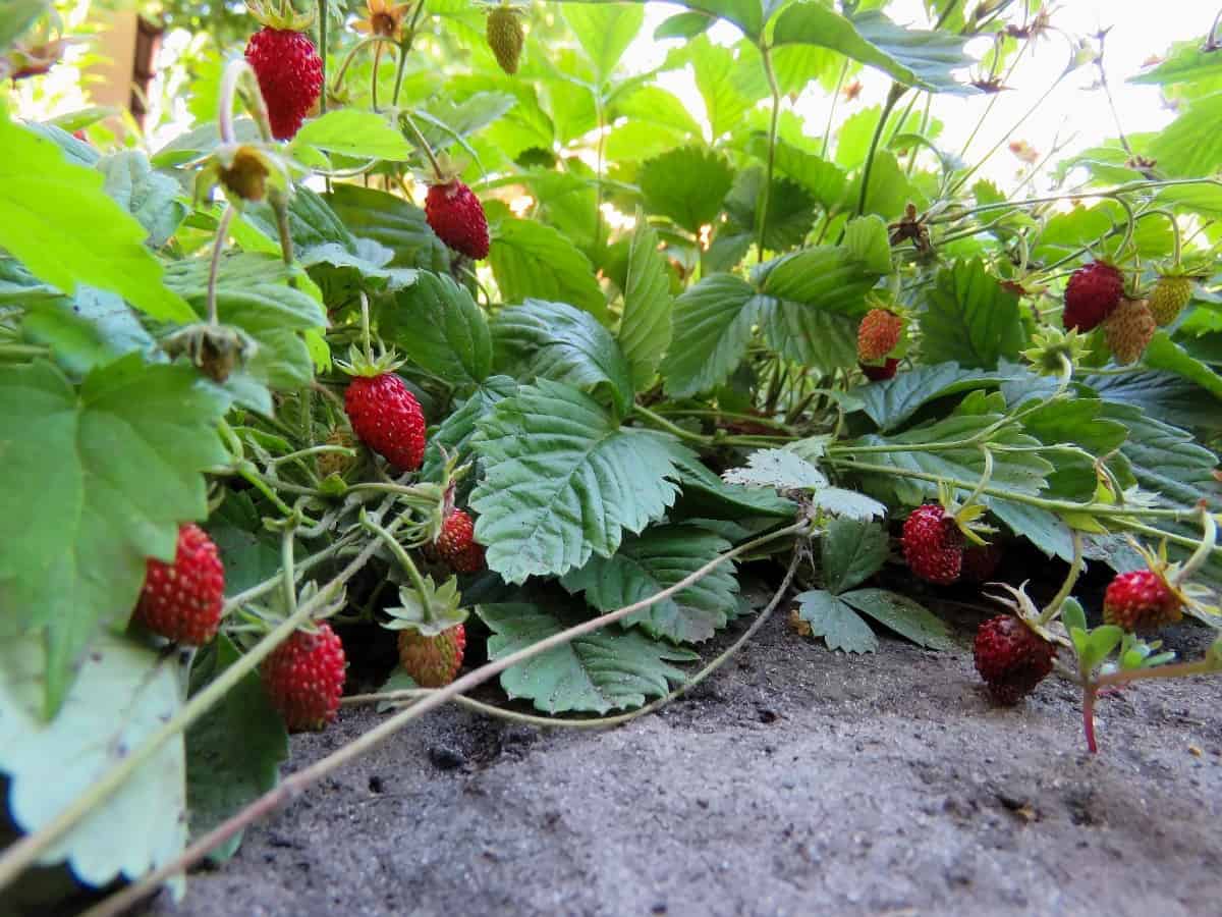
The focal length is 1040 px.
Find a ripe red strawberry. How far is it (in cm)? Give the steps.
Position in the image: (184, 591)
Edge pixels: (172, 640), (200, 527)
Size in the image = √((200 - 172)² + (640 - 527)²) = 116 px
True size ≈ 1.5 cm
Depth = focal length × true size / size in the image = 1040 × 1.5 / 116 = 13.4 cm
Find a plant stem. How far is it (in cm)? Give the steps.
Position in the image: (770, 154)
Edge pixels: (760, 262), (770, 49)
Size in the image = √((770 - 760)² + (262 - 49)²) = 213 px
True size ≈ 5.7 cm
Depth = focal length × true size / size in the image = 1040 × 5.7 / 213 = 27.8 cm
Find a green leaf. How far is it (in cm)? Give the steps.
Position in the image: (231, 752)
Edge pixels: (214, 862), (226, 571)
Size in the image = √((226 - 214)² + (862 - 571)²) = 291 px
True size ≈ 4.1 cm
Depth = focal length × true size / size in the image = 1040 × 4.1 / 291 = 14.7 cm
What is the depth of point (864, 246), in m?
0.239
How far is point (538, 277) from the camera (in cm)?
28.5
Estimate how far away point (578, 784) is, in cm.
15.4
